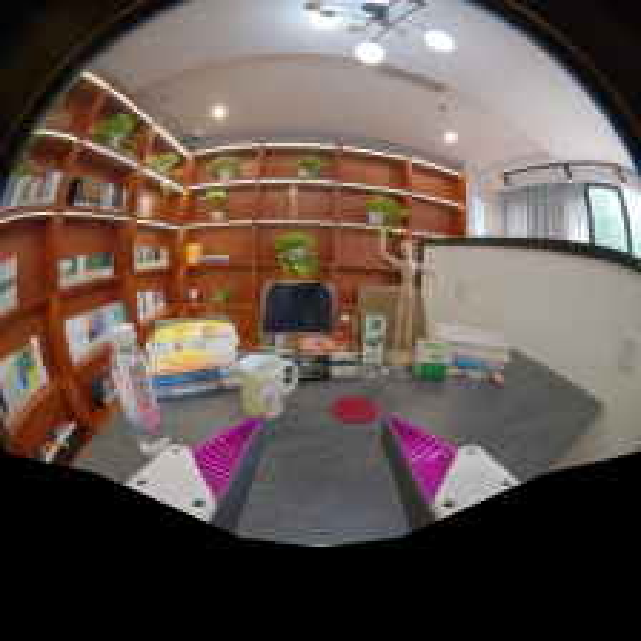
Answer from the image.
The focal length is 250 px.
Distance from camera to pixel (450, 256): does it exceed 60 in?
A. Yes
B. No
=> B
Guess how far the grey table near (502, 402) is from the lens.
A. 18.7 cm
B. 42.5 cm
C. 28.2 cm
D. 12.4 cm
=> B
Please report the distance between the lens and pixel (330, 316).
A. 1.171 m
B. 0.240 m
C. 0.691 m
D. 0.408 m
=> A
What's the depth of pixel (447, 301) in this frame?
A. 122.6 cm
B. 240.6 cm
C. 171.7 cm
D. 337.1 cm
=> A
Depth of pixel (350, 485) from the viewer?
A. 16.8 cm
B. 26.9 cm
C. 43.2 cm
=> B
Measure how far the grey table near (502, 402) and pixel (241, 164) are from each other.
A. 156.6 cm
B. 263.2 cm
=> B
